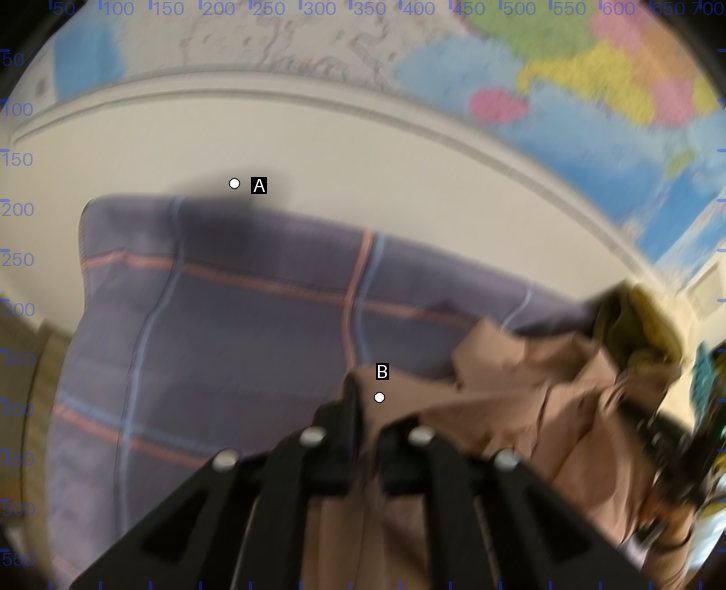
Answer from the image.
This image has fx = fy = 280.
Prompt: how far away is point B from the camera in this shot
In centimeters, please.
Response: 10.1

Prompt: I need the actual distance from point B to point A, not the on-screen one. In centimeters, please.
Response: 17.8

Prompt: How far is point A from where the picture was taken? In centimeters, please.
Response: 17.3

